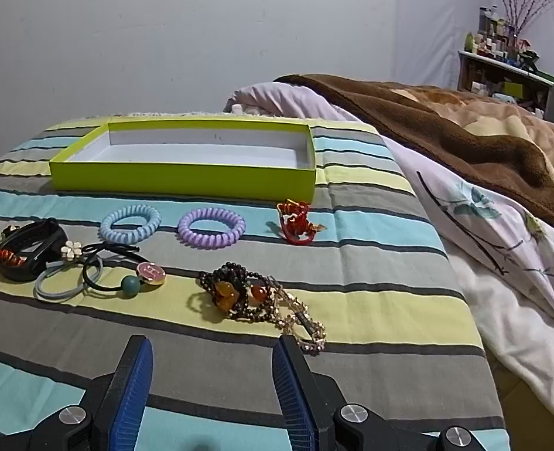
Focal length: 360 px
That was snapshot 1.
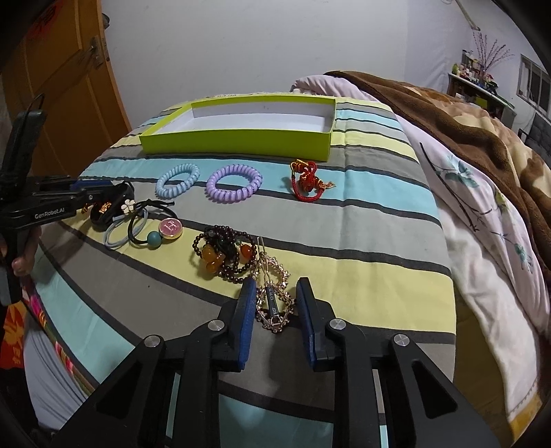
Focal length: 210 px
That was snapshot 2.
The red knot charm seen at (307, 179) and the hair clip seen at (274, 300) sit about 106 millimetres from each other.
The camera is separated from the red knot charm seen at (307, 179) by 177 millimetres.
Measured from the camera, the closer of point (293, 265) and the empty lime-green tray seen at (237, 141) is point (293, 265).
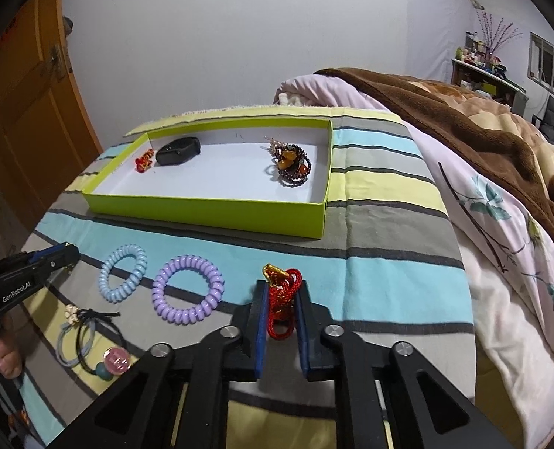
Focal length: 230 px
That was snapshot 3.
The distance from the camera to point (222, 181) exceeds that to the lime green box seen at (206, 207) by 63 millimetres.
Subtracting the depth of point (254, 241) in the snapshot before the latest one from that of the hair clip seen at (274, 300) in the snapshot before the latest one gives -33 millimetres.
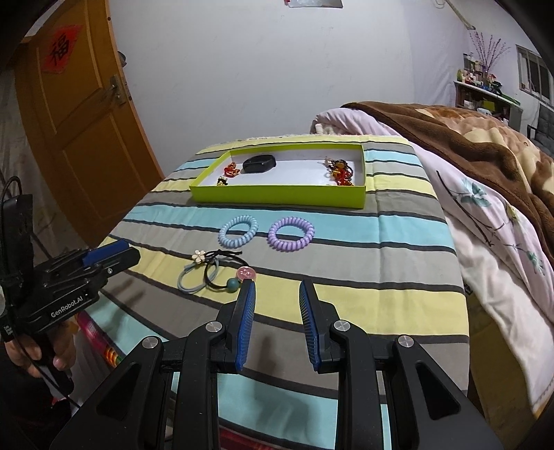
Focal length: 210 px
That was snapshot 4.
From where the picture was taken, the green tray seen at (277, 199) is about 296 millimetres away.
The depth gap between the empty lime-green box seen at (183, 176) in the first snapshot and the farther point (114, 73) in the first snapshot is 920 millimetres.
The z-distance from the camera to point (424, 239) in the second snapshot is 139 millimetres.
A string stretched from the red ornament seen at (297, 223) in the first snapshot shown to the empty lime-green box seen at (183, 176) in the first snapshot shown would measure 119 millimetres.
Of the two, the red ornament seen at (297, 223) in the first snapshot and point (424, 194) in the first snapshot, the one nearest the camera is the red ornament seen at (297, 223) in the first snapshot.
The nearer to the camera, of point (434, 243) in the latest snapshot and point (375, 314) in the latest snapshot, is point (375, 314) in the latest snapshot.
